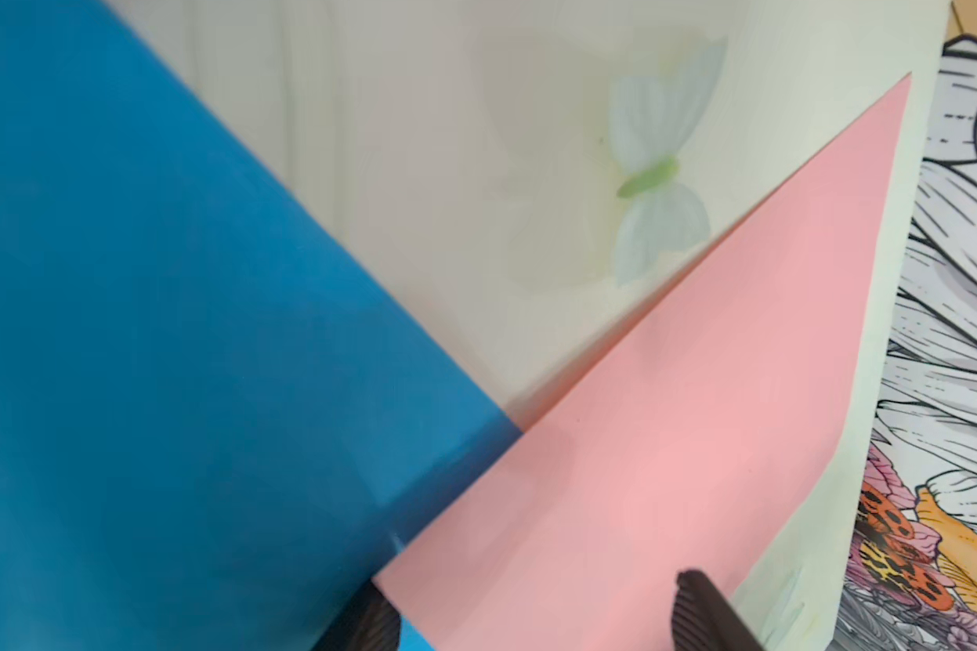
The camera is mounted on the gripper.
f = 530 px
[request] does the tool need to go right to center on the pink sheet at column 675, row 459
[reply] Yes.
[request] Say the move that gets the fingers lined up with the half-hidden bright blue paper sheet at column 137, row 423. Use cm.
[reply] Left: 4.6 cm / up: 5.0 cm.
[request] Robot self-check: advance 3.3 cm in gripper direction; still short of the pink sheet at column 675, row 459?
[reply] Yes.
